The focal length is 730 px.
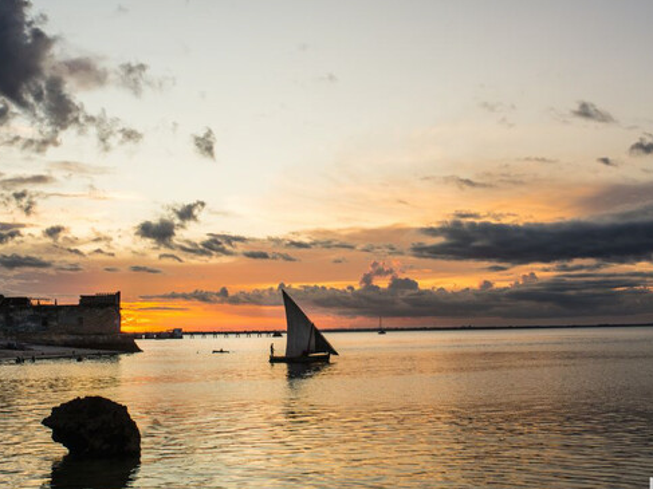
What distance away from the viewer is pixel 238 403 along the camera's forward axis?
2366 inches

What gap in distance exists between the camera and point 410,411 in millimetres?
53096

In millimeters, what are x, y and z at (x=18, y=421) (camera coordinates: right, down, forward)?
(-19404, 11147, 46347)

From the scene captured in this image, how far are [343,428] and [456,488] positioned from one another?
56.7 feet

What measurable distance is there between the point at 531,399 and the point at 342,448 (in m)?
28.9

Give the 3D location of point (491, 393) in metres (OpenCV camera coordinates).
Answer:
(15.42, 13.91, 67.79)

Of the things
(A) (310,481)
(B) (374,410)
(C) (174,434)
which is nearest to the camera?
(A) (310,481)

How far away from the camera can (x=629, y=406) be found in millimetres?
53657

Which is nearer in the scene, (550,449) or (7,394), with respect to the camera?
(550,449)

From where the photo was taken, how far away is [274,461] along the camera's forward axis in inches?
1300

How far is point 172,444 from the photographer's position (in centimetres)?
3787

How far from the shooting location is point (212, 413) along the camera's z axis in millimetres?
52554

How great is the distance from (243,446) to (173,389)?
40281 millimetres

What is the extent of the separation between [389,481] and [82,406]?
13.9 meters

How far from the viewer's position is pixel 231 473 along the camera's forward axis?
30399 mm

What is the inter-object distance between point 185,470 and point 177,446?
256 inches

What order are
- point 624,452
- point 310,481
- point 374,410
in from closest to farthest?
1. point 310,481
2. point 624,452
3. point 374,410

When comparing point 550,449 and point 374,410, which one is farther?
point 374,410

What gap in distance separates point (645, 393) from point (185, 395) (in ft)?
136

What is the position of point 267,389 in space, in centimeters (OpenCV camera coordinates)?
(-601, 1479, 7459)

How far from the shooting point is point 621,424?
44.0 meters

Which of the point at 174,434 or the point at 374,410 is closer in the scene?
the point at 174,434

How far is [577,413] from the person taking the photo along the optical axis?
4987cm
